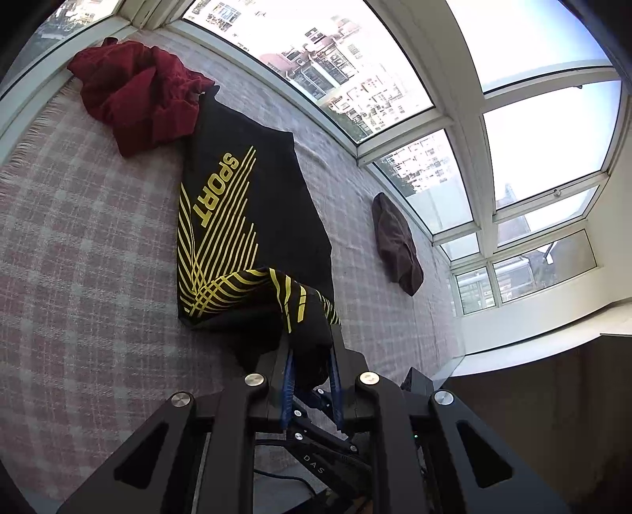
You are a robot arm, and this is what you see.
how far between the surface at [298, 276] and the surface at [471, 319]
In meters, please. 1.936 m.
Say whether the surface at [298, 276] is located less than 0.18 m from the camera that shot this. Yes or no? No.
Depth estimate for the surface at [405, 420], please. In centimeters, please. 5.5 cm.
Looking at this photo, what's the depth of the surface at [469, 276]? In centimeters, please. 178.8 cm.
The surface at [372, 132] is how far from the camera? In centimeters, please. 63.2 cm.
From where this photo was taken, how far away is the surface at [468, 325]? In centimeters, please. 167.1 cm.
